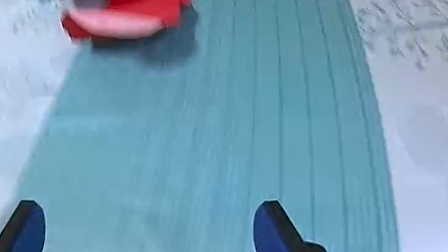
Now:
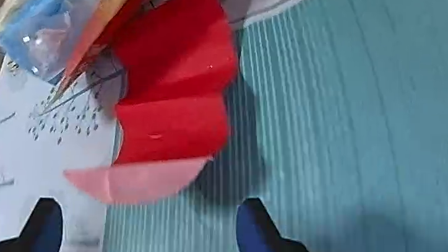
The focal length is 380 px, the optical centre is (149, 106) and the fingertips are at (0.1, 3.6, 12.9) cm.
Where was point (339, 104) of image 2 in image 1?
[250, 26]
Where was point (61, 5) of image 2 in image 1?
out of view
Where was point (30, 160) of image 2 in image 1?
[7, 46]
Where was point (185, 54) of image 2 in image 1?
out of view
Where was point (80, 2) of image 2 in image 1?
out of view
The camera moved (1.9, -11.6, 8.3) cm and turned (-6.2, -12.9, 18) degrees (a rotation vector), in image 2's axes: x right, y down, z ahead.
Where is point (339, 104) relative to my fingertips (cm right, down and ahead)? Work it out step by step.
In image 1: (250, 26)
Lens distortion: large, but it has little effect on this depth
With the camera's turn undone = (250, 26) rotated by (6.2, 12.9, -18) degrees = (312, -72)
Shift in y = -72 - 104 = -176 px
Pixels from centre = -72 - 106 = -178 px
Depth = (focal length * move down - pixels from centre * move ahead) / shift = (380 * (-11.6) - (-178) * 8.3) / (-176) = (-4408 - (-1477.4)) / (-176) = -2930.6 / (-176) = 16.7 cm
Right of the camera ≈ 9.2 cm
Down from the camera ≈ -0.1 cm
From the fingertips = (right, down, depth) - fingertips = (9.2, -0.1, 16.7) - (0.1, 3.6, 12.9) = (9.1, -3.7, 3.8) cm
Is that point where the fingertips would close? no
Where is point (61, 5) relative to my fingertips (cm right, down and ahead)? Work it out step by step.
In image 1: out of view, so can't triangulate
Depth by eye ≈ 30.6 cm
Right of the camera ≈ -7.4 cm
Down from the camera ≈ -8.4 cm
From the fingertips = (right, down, depth) - fingertips = (-7.4, -8.4, 30.6) - (0.1, 3.6, 12.9) = (-7.5, -12.0, 17.7) cm
Is that point where the fingertips would close? no
